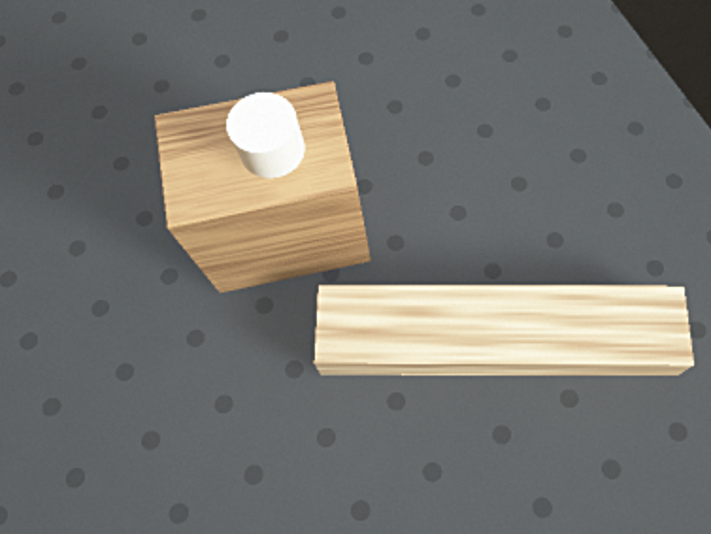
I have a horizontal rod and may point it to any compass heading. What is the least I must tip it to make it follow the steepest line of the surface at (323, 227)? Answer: 90 deg
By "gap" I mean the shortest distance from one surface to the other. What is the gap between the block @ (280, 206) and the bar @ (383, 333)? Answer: 14 millimetres
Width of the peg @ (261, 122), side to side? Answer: 24 millimetres
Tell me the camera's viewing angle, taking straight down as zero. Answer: 22 deg
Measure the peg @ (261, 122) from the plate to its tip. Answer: 18 millimetres
